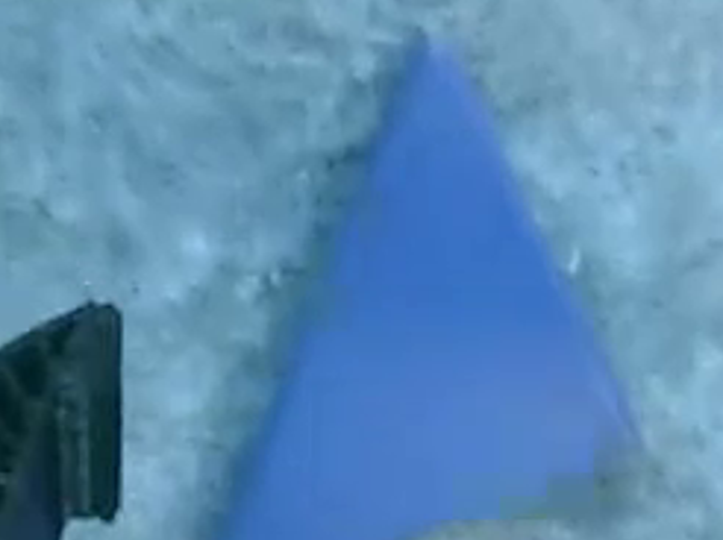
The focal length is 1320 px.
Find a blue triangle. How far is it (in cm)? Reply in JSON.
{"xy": [448, 391], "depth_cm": 13.0}
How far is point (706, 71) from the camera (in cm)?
12.7
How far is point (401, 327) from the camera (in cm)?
12.9
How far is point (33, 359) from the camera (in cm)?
11.6
